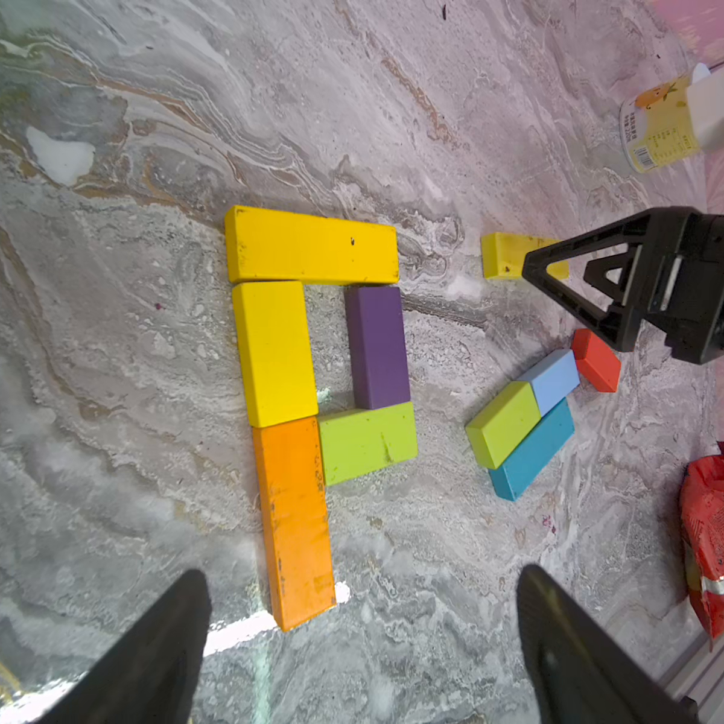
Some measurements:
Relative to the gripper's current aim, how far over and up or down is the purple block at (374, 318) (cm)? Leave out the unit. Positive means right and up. [0.6, 0.7]
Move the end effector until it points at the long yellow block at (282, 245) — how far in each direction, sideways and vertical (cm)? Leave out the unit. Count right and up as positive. [-3.7, 4.6]
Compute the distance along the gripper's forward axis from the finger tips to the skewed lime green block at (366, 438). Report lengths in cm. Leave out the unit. 10.7
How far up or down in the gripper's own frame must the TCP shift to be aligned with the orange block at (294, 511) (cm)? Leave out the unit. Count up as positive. -5.6
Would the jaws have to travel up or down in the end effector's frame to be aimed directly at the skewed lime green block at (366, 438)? down
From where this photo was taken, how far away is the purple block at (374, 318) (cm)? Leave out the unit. 21.6
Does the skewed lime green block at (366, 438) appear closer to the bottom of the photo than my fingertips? no
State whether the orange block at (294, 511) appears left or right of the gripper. left
